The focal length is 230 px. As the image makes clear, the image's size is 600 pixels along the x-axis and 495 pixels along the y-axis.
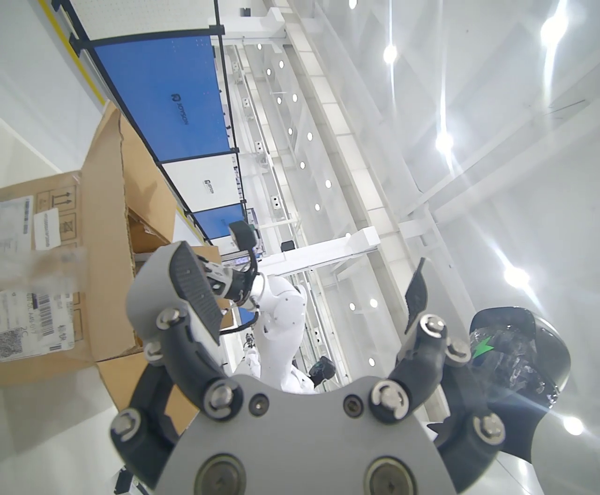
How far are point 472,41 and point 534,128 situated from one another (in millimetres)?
1766

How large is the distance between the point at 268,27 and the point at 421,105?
5.29m

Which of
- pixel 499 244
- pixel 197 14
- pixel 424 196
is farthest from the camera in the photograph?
pixel 424 196

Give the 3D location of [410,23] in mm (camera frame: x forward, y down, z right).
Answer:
(3959, -4296, 1999)

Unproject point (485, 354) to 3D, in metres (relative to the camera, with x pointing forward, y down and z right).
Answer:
(0.409, 0.206, 0.344)

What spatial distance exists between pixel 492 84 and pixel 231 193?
4.56m

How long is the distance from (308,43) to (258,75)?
2196 millimetres

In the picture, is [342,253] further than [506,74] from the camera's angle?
Yes

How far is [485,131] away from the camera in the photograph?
11.659 feet

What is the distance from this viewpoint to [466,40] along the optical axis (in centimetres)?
333.8

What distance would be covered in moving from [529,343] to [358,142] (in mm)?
6308

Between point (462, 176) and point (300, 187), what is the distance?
485.2cm

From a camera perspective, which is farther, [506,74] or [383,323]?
[383,323]

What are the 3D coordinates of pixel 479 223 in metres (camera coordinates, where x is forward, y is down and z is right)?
(4.006, -0.426, 3.189)

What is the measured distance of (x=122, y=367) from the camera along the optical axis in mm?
245

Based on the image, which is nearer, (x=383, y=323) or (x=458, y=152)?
(x=458, y=152)

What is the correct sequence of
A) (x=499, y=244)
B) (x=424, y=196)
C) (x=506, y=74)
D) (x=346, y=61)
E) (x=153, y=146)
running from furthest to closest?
(x=346, y=61)
(x=424, y=196)
(x=499, y=244)
(x=506, y=74)
(x=153, y=146)

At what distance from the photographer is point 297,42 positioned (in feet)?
20.59

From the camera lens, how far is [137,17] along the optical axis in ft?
4.87

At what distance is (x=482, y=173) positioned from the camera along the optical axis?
3801 mm

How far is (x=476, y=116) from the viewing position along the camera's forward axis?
3609mm

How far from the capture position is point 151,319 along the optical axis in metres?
0.08

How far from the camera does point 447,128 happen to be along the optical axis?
4.07 m
